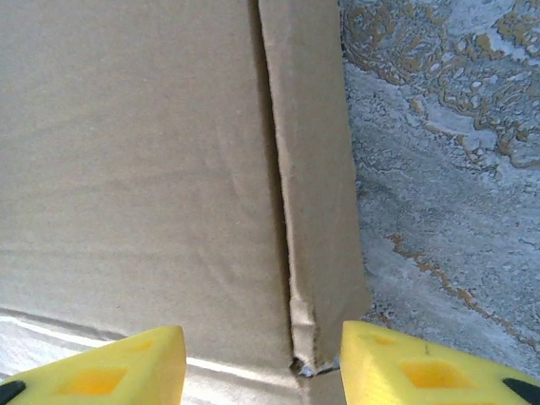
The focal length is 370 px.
The distance from the camera to point (485, 209) is 120 millimetres.
The scene depth at point (128, 344) is 79 millimetres.
Point (128, 344) and point (407, 311) are 100 millimetres apart.
Point (144, 353) sits 75 millimetres from the camera.
In this image, the depth of point (363, 195) is roughly 139 millimetres.
The camera sees point (407, 311) at a depth of 137 millimetres.
The direct distance between point (363, 195) and point (436, 375) works out to 76 millimetres.
Of point (516, 263) and point (436, 375), the camera is closer to point (436, 375).
